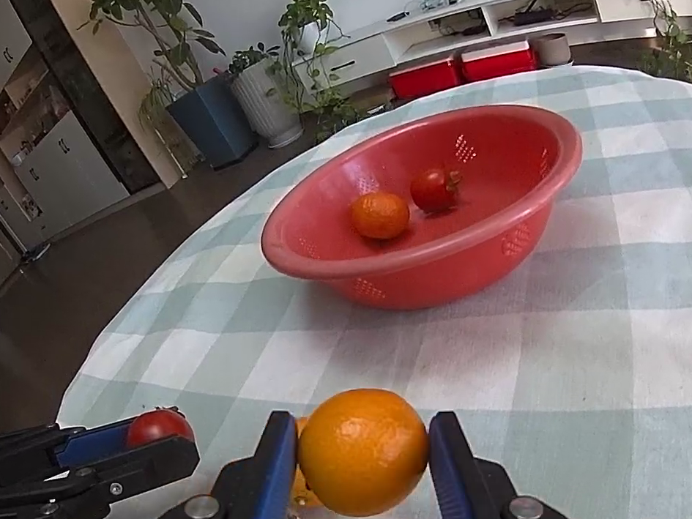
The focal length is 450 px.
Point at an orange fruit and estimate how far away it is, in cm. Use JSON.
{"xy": [365, 441], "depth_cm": 11.0}
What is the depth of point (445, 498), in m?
0.095
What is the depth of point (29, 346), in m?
2.212
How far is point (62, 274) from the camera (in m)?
2.919
